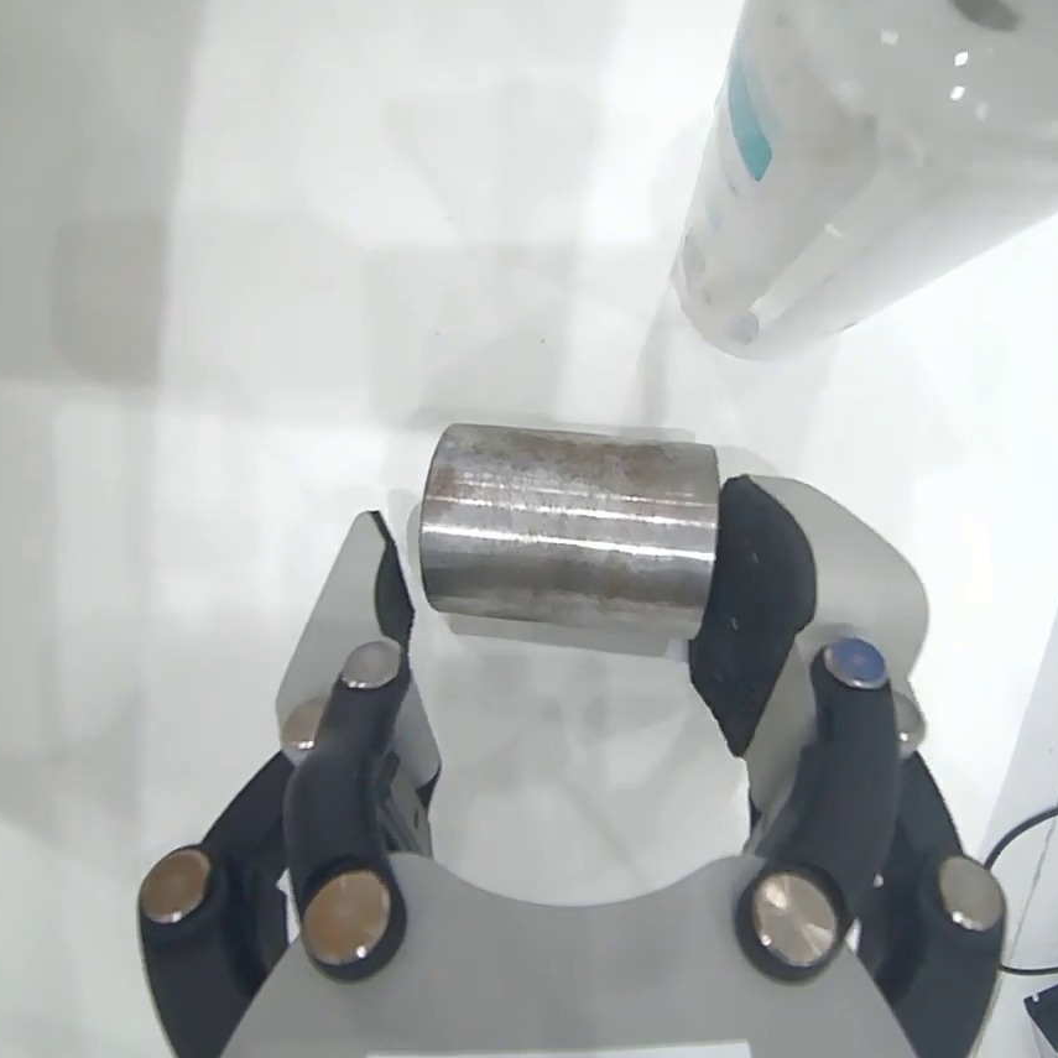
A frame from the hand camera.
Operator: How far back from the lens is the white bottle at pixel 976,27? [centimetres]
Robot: In this image, the depth of the white bottle at pixel 976,27 is roughly 3.5 centimetres.
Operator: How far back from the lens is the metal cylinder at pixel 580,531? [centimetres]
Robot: In this image, the depth of the metal cylinder at pixel 580,531 is roughly 10.6 centimetres.
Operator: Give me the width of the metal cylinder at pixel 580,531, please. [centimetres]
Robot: A grasp on the metal cylinder at pixel 580,531 requires a jaw opening of about 3.6 centimetres.
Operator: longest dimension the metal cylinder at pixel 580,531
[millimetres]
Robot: The actual length of the metal cylinder at pixel 580,531 is close to 53 millimetres.
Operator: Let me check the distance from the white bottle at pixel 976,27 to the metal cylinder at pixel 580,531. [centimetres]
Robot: The metal cylinder at pixel 580,531 lies at a distance from the white bottle at pixel 976,27 of about 8.4 centimetres.
